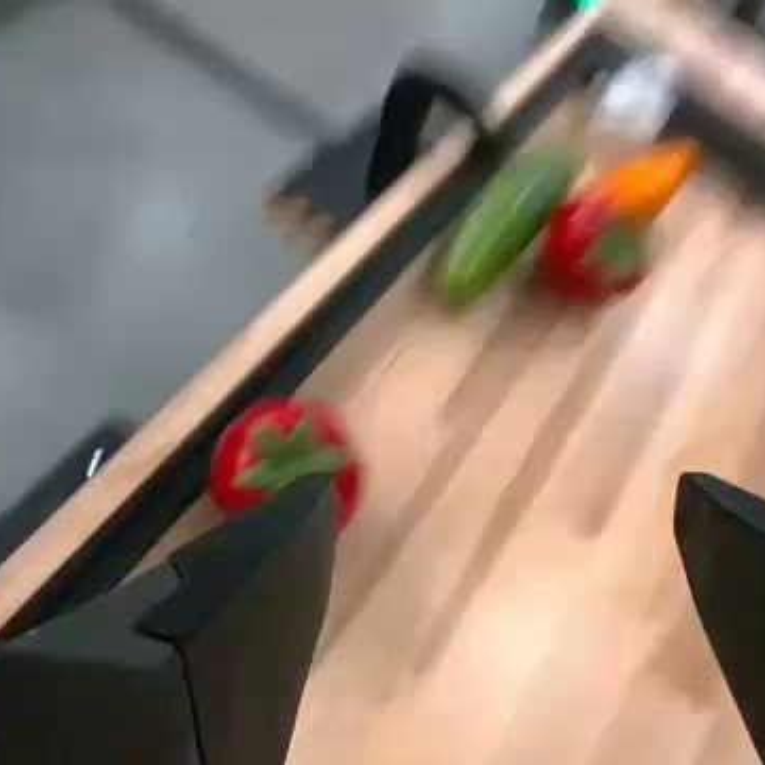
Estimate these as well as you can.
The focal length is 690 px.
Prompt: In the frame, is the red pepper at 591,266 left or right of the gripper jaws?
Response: Right

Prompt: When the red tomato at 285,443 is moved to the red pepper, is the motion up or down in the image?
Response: Up

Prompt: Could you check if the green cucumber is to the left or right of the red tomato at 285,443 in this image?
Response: Right

